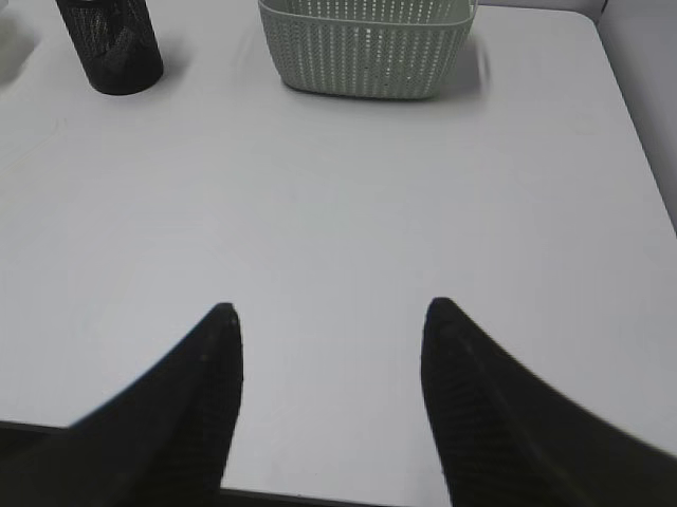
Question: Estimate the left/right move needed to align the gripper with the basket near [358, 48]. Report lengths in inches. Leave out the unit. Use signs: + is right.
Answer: +1.1

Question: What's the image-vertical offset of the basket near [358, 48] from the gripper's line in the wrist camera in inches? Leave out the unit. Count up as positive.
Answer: +1.2

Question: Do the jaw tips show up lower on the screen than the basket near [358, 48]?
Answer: yes

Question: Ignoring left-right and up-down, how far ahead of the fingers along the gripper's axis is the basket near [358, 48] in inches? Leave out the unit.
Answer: 16.2

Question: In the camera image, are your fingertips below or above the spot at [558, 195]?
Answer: below

